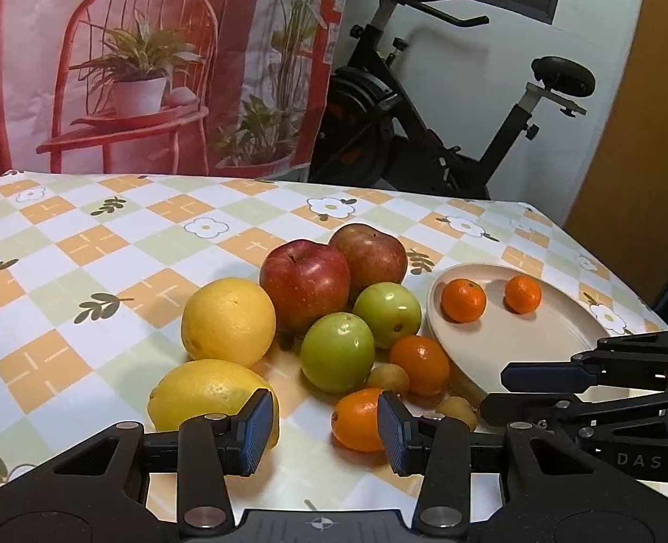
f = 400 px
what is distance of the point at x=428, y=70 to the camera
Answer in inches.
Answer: 56.7 in.
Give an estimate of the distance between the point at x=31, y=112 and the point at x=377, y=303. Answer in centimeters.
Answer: Looks like 73.8 cm.
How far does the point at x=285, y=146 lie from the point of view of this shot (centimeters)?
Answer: Around 128.1 cm.
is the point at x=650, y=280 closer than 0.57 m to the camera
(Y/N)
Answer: N
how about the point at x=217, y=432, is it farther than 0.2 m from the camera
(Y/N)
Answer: N
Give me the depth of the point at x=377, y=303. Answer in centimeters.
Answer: Roughly 26.9 cm.
